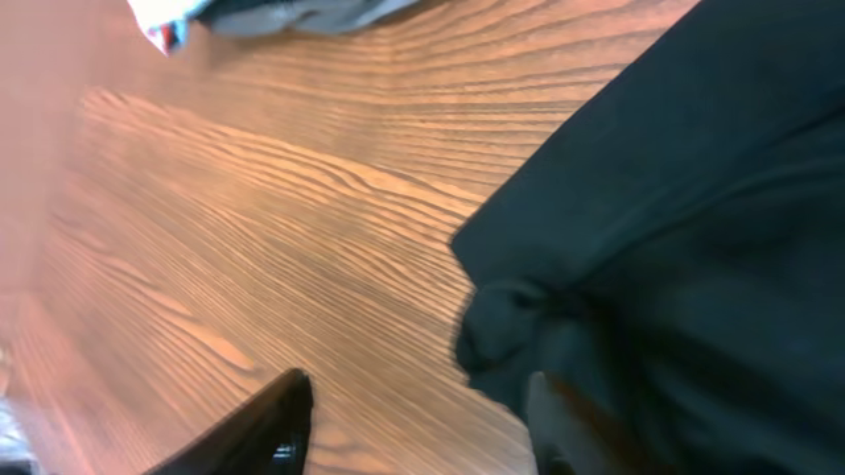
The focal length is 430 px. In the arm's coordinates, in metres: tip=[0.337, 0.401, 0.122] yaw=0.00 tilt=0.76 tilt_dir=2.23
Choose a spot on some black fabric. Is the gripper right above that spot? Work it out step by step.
Black fabric: pixel (650, 252)
Going straight down, the gripper lands at: (535, 351)
Offset right in the image ≈ 0.043 m
Offset up in the image ≈ 0.042 m
Image right, in the arm's axes = (cos(yaw), sin(yaw)) = (cos(0.00), sin(0.00)) = (1.000, 0.000)
Image up, in the arm's axes = (-sin(yaw), cos(yaw)) = (0.000, 1.000)
Move = offset right × image right + offset up × image up = 0.043 × (1.000, 0.000) + 0.042 × (0.000, 1.000) = (0.043, 0.042) m
Target = tip + move = (0.337, 0.401) + (0.043, 0.042) = (0.380, 0.443) m
Distance to move = √(0.043² + 0.042²) = 0.060 m
Lined up (within 0.02 m)? 0.060 ≥ 0.02, so no
